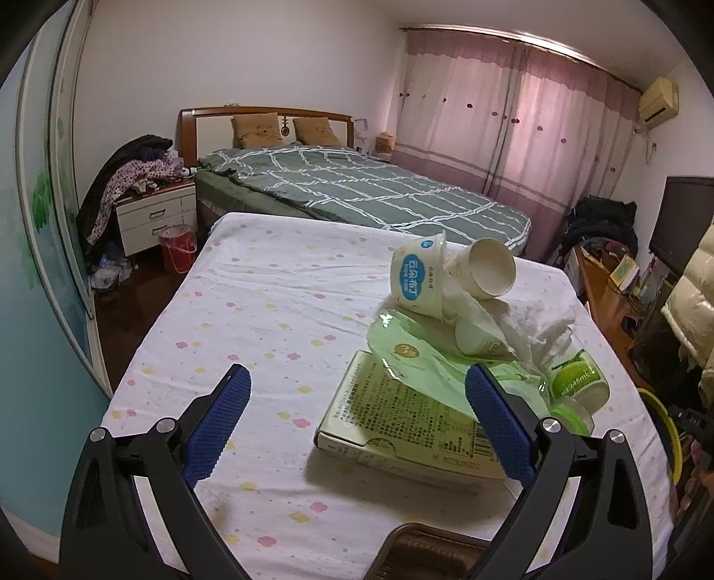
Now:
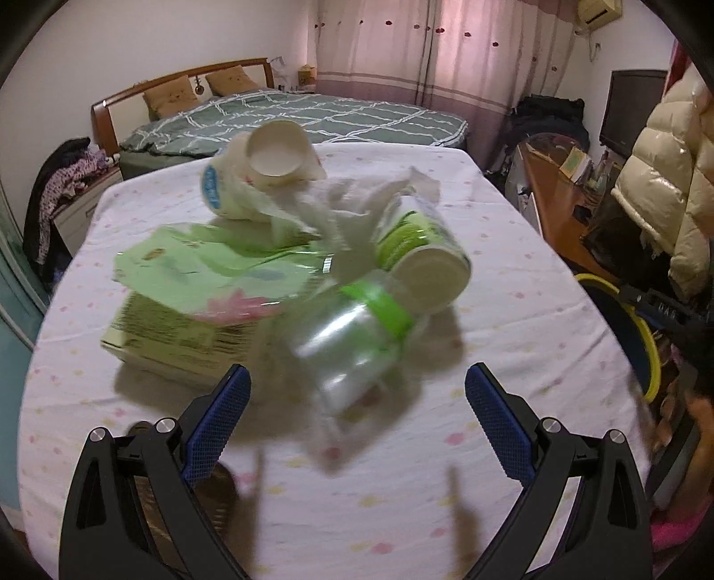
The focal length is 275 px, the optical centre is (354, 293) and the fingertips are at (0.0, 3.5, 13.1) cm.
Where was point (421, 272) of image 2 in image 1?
[587, 399]
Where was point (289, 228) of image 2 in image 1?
[490, 342]
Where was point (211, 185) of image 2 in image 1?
[413, 276]
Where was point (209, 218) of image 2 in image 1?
[379, 299]
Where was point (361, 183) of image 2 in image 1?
[535, 311]
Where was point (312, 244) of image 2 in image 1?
[516, 364]
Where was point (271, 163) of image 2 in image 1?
[488, 281]
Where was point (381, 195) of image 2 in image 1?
[555, 328]
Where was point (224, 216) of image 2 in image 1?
[406, 306]
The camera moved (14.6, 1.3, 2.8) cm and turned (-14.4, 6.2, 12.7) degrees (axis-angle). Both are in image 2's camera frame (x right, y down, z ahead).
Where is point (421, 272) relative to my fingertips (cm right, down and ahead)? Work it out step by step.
Match in image 1: (587, 399)
Lens distortion: too large to triangulate
Depth ≈ 15.6 cm
Right of the camera = (x − centre x) × depth ÷ focal length = (421 − 354) × 15.6 ÷ 275 = 3.8 cm
Down from the camera = (y − centre y) × depth ÷ focal length = (272 − 293) × 15.6 ÷ 275 = -1.2 cm
Offset = (right, down, depth) − fingertips = (3.8, -1.2, 15.6) − (0.0, 3.5, 13.1) = (3.8, -4.7, 2.5) cm
Between the fingers? no
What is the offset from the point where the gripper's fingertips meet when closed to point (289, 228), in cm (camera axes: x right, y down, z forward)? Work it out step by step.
Match in image 1: (490, 342)
Lens distortion: too large to triangulate
Depth ≈ 19.7 cm
Right of the camera ≈ -4.8 cm
Down from the camera ≈ -4.9 cm
Offset = (right, down, depth) − fingertips = (-4.8, -4.9, 19.7) − (0.0, 3.5, 13.1) = (-4.8, -8.4, 6.6) cm
Between the fingers? no
